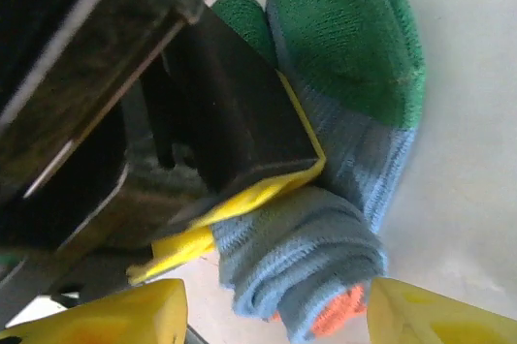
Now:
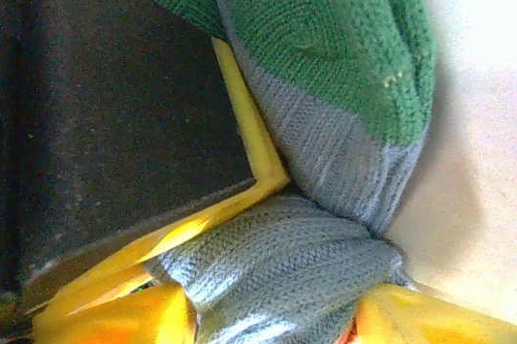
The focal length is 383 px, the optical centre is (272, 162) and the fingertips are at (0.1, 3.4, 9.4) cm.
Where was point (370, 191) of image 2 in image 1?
[377, 172]
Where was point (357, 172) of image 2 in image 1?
[369, 156]
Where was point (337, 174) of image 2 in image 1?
[353, 163]
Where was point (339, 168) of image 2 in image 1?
[355, 157]
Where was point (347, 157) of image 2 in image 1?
[363, 146]
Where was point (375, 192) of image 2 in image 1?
[382, 173]
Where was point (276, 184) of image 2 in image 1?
[320, 168]
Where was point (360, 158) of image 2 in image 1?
[373, 144]
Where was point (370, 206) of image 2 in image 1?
[375, 190]
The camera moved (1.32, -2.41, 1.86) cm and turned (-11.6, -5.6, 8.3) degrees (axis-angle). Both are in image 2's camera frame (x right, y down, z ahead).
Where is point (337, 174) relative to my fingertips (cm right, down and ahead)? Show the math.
Match in image 1: (353, 163)
Lens distortion: small
Without the rotation = (353, 163) rotated by (11.6, 5.6, -8.3) degrees = (389, 68)
Disparity in y = 68 - 174 = -106 px
Pixels from centre = 68 - 162 = -94 px
Depth = (focal length · move down - pixels from centre · move ahead) / disparity = (383 · (-2.41) - (-94) · 1.86) / (-106) = (-923.03 - (-174.84)) / (-106) = -748.19 / (-106) = 7.1 cm
Right of the camera = (x - centre x) · depth / focal length = (337 - 272) · 7.1 / 383 = 1.2 cm
Down from the camera = (y - centre y) · depth / focal length = (174 - 162) · 7.1 / 383 = 0.2 cm
From the fingertips = (right, down, depth) - fingertips = (1.2, 0.2, 7.1) - (0.1, 3.4, 9.4) = (1.1, -3.2, -2.3) cm
Is that point where the fingertips would close? no
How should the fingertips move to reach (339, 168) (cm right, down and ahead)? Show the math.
Match in image 1: (355, 157)
Lens distortion: small
Without the rotation = (355, 157) rotated by (11.6, 5.6, -8.3) degrees = (391, 62)
Disparity in y = 62 - 168 = -106 px
Pixels from centre = 62 - 162 = -100 px
Depth = (focal length · move down - pixels from centre · move ahead) / disparity = (383 · (-2.41) - (-100) · 1.86) / (-106) = (-923.03 - (-186)) / (-106) = -737.03 / (-106) = 7.0 cm
Right of the camera = (x - centre x) · depth / focal length = (339 - 272) · 7.0 / 383 = 1.2 cm
Down from the camera = (y - centre y) · depth / focal length = (168 - 162) · 7.0 / 383 = 0.1 cm
From the fingertips = (right, down, depth) - fingertips = (1.2, 0.1, 7.0) - (0.1, 3.4, 9.4) = (1.1, -3.3, -2.4) cm
Is that point where the fingertips would close? no
